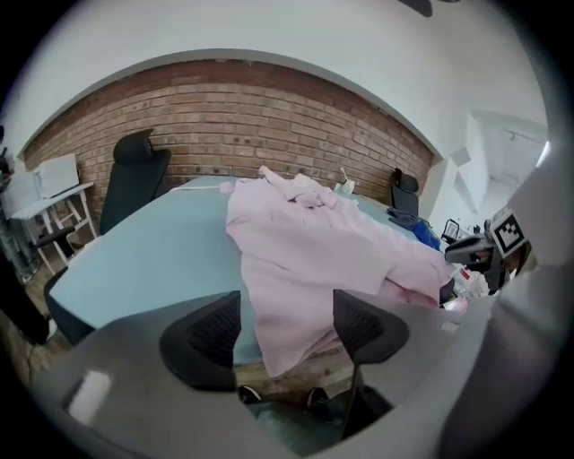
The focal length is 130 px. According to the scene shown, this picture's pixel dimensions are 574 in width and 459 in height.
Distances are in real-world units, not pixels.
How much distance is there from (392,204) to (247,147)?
1041mm

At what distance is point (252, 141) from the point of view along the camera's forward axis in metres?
0.659

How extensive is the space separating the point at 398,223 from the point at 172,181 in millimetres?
1183

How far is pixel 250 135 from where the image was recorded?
64.4 centimetres

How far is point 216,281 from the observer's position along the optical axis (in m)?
0.140

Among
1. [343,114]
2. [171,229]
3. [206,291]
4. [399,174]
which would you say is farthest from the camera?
[399,174]

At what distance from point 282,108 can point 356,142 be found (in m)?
0.536

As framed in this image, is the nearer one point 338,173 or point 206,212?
point 206,212

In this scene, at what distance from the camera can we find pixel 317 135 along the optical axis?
2.336ft

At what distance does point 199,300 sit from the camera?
0.200 feet

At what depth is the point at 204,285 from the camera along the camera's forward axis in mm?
132

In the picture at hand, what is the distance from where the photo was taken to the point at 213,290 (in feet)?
0.429

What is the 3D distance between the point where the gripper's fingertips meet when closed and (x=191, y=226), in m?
0.224

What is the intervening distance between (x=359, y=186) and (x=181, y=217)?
1.082m

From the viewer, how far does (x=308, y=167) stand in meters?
0.796

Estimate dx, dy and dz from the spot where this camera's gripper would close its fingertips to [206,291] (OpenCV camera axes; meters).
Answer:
(-0.094, 0.017, 0.016)

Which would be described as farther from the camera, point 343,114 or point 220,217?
point 343,114

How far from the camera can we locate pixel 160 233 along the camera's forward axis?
0.187 m

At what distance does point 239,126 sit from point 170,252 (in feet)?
2.409

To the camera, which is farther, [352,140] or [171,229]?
[352,140]

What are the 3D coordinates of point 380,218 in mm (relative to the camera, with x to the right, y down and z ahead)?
(393, -37, 493)

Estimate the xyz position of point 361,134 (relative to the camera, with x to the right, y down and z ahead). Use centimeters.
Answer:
(52.1, -64.1, 74.7)

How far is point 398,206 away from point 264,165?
97.8 cm

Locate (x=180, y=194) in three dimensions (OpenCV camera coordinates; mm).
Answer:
(-330, -102, 357)

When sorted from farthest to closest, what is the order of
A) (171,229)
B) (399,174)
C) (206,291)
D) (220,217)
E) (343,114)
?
(399,174) > (343,114) > (220,217) > (171,229) > (206,291)

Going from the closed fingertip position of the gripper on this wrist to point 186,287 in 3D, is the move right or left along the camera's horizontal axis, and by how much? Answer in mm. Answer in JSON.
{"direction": "left", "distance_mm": 118}
